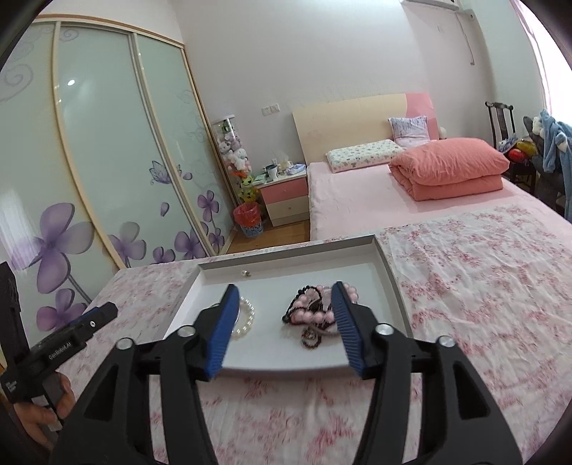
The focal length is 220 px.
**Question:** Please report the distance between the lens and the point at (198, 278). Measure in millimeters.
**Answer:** That's 387 mm.

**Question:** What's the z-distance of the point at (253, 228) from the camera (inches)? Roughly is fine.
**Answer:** Close to 82 in.

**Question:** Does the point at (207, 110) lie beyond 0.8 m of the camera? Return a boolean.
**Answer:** true

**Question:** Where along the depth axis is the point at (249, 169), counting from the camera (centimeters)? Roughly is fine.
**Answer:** Its depth is about 212 cm.

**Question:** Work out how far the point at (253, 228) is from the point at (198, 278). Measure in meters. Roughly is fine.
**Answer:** Around 1.71 m.

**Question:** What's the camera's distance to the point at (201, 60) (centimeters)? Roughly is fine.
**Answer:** It's 169 cm away.

